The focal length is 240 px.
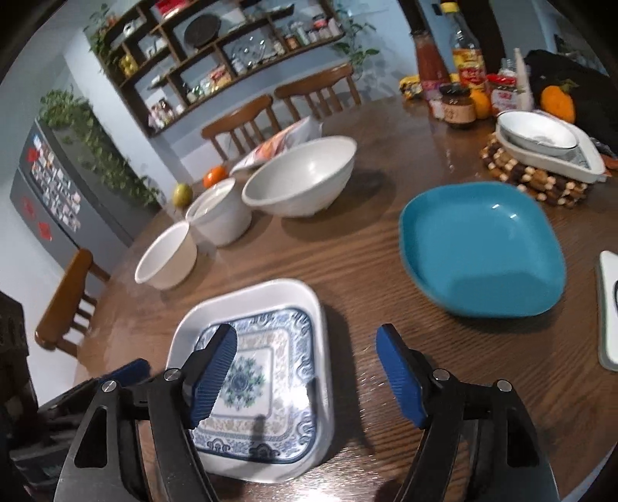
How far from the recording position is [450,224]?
6.97 inches

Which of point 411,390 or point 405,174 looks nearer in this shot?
point 411,390

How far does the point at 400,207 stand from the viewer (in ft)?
0.735

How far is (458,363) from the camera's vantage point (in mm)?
113

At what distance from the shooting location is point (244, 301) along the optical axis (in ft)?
0.640

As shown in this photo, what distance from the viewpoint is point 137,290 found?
0.365 metres

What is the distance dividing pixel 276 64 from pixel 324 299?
4.659 feet

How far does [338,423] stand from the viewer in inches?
4.72

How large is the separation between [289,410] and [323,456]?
0.127 ft

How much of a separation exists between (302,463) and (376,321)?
0.106 m

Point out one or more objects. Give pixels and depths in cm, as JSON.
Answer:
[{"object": "desk", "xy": [367, 247], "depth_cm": 20.7}]

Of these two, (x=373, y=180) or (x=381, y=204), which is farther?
(x=373, y=180)

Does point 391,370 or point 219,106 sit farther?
point 219,106

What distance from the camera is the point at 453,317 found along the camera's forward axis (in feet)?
0.437

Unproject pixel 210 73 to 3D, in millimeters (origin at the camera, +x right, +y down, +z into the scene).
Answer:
(-547, -1079, 943)

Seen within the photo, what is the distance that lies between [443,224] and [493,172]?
0.381ft

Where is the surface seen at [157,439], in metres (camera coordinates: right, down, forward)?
(-0.041, 0.048, 0.042)

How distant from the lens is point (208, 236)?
0.298 metres
